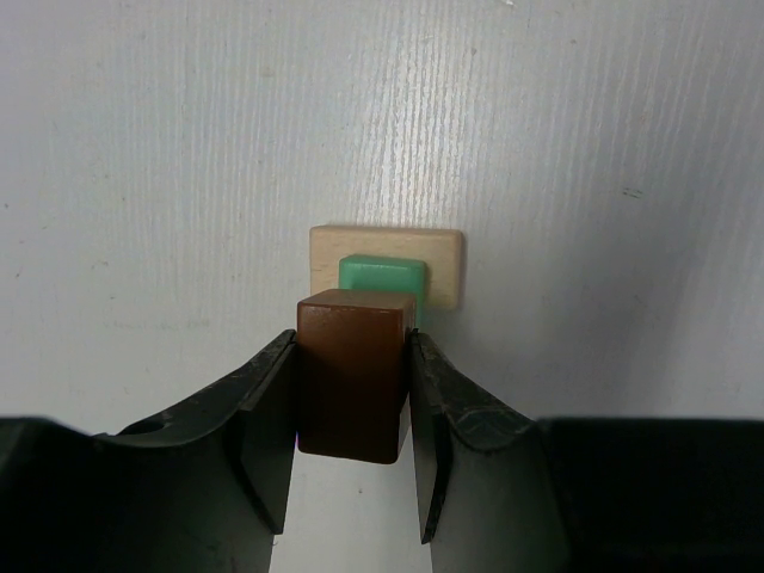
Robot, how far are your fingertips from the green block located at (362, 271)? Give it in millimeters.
33
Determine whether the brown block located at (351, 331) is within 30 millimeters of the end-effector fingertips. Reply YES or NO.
YES.
